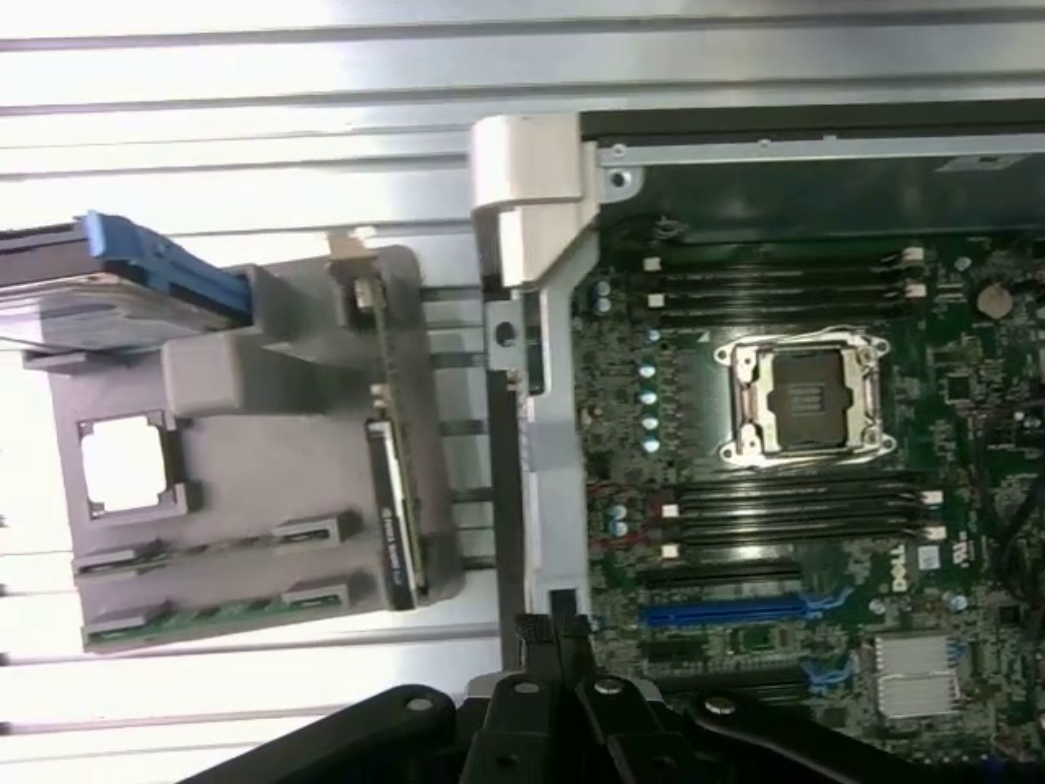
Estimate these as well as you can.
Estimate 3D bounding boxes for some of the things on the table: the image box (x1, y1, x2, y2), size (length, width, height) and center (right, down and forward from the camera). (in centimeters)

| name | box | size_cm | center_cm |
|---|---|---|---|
| gray parts tray | [26, 242, 462, 650] | [21.6, 19.9, 14.5] | [-15.4, 2.8, 30.3] |

